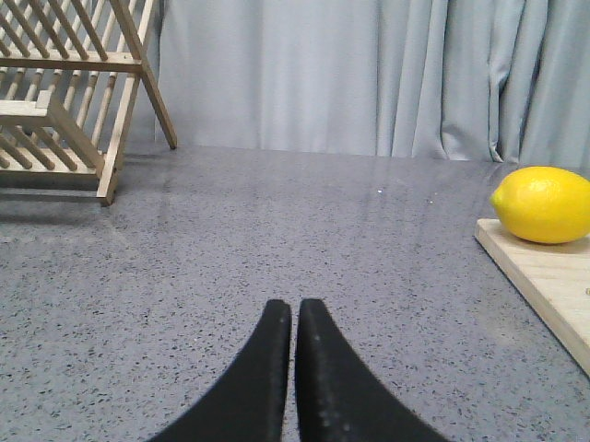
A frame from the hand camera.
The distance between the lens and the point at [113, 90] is 57.6 cm.
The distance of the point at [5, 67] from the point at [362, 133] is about 51.2 cm.
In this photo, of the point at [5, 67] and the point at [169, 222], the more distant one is the point at [5, 67].
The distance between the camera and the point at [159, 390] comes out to 23.8 cm.
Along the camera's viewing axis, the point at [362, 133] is 76.4 cm out.
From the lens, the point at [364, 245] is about 42.0 cm away.
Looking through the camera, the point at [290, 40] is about 73.7 cm away.
